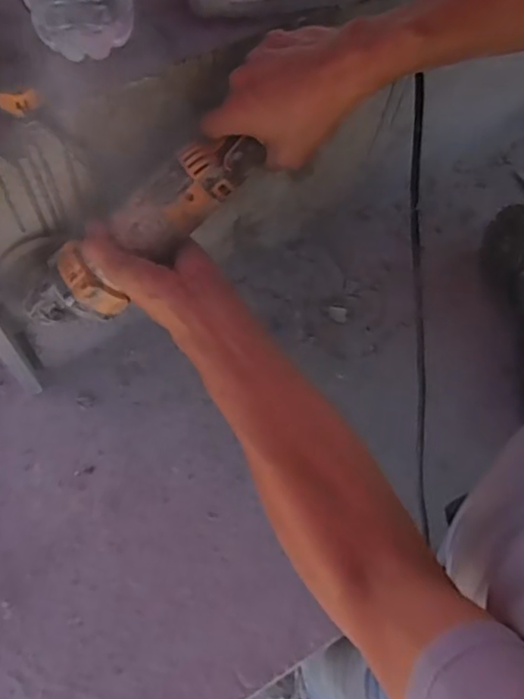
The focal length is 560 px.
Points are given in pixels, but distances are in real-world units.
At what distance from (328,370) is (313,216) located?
23.3cm

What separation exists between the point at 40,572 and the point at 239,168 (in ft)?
1.58

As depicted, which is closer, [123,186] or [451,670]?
[451,670]

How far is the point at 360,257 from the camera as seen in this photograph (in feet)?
2.77

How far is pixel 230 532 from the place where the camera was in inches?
25.54

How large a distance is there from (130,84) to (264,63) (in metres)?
0.12

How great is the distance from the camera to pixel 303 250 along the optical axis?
2.729 feet

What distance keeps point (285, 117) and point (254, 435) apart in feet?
0.80

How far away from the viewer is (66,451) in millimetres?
682

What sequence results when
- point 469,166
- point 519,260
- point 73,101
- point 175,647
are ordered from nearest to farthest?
point 73,101
point 175,647
point 519,260
point 469,166

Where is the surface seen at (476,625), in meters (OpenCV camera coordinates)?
(0.089, 0.115, 0.260)

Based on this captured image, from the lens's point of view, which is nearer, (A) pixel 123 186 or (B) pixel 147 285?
(B) pixel 147 285

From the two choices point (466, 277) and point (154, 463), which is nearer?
point (154, 463)

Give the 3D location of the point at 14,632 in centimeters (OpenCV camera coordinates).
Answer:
(-26.3, 29.5, 59.4)

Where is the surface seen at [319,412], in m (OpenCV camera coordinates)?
(0.040, 0.043, 0.418)

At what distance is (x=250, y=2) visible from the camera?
0.49m

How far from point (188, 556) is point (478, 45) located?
551mm

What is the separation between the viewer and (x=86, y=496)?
65.7cm

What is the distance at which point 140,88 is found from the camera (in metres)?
0.47

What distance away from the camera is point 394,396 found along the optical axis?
740 mm

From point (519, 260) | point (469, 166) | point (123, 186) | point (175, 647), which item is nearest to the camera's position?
point (123, 186)

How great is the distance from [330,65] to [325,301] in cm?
42.7

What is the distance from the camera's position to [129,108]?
0.47 meters
